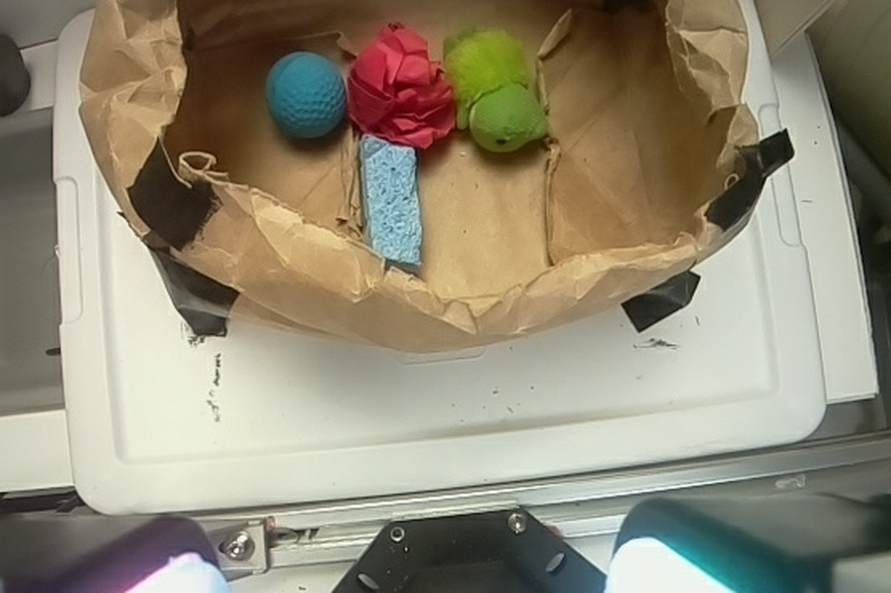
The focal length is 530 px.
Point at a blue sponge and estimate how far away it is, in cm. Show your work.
Location: (390, 197)
Opposite edges: (363, 206), (419, 202)
Apparent size = sqrt((419 - 363)^2 + (206 - 202)^2) = 56 px
Actual size: about 2.8 cm
Distance = focal length * actual size / apparent size = 530 * 2.8 / 56 = 26.5 cm
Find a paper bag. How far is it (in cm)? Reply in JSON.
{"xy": [393, 300], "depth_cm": 15.9}
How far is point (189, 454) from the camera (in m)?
0.286
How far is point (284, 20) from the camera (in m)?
0.288
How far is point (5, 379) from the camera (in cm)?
29.7
